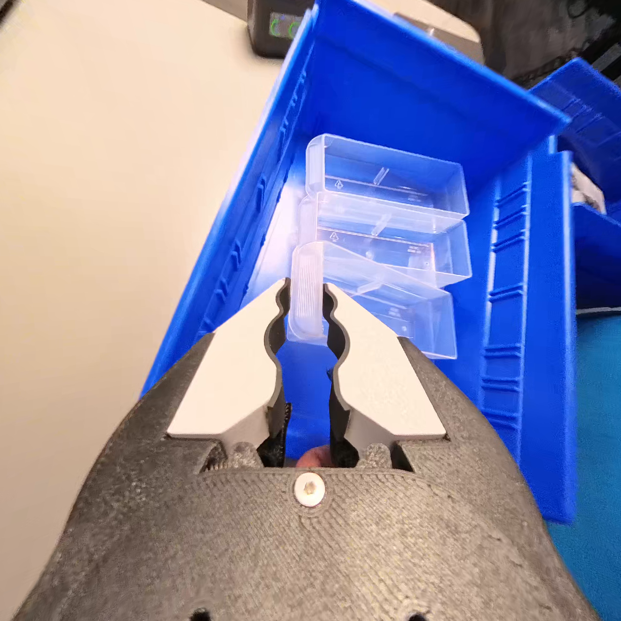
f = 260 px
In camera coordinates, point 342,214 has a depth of 23.1 centimetres.
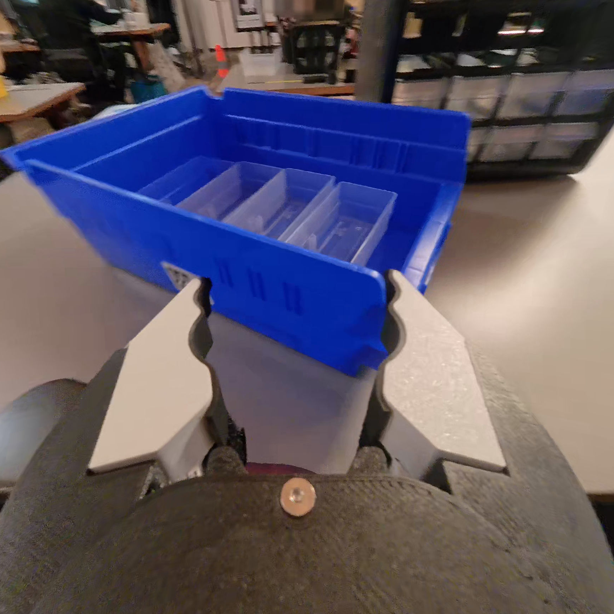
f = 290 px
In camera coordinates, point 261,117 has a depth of 30.1 centimetres.
